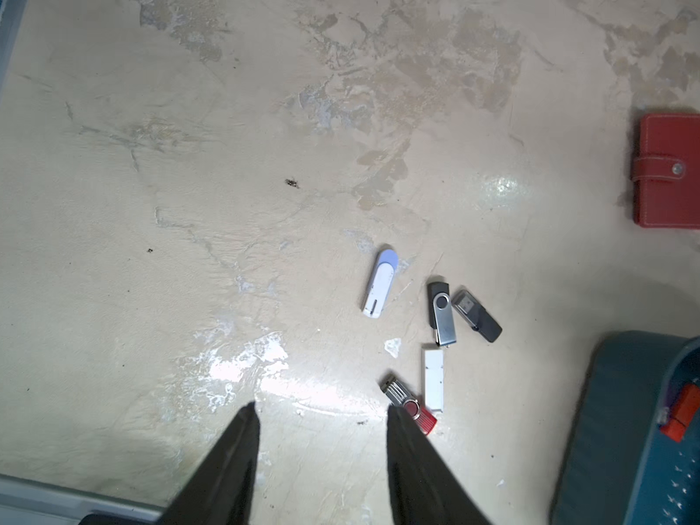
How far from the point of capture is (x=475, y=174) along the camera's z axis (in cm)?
29.1

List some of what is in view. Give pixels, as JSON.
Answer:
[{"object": "red drive", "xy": [683, 411]}]

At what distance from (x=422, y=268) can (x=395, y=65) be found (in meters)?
0.179

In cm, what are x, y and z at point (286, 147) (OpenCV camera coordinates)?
(-5.7, -9.6, 25.8)

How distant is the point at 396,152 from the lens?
276 mm

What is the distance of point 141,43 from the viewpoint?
0.768ft

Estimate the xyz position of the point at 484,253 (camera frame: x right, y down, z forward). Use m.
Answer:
(0.129, -0.008, 0.295)

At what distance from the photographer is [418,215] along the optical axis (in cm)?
28.2

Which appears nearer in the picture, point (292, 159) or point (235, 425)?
point (235, 425)

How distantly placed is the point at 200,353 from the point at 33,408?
0.136 m

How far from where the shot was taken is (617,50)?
12.37 inches

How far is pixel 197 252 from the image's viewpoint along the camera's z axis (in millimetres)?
245

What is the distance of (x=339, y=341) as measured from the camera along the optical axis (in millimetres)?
270

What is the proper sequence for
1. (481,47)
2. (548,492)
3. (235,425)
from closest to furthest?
(235,425)
(481,47)
(548,492)

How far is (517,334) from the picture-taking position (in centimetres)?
30.3

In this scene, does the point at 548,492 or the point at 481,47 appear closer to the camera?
the point at 481,47

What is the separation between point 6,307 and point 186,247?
14.6cm

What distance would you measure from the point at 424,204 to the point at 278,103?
0.158 metres
